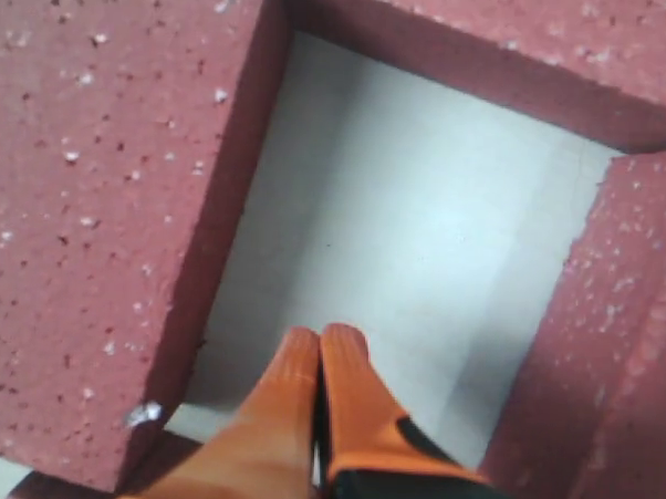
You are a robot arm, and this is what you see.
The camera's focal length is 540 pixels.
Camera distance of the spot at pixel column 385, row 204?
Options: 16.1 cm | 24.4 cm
16.1 cm
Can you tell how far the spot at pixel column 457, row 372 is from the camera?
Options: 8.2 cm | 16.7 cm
16.7 cm
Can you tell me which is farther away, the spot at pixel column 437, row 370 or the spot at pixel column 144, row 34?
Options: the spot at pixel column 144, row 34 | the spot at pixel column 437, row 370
the spot at pixel column 437, row 370
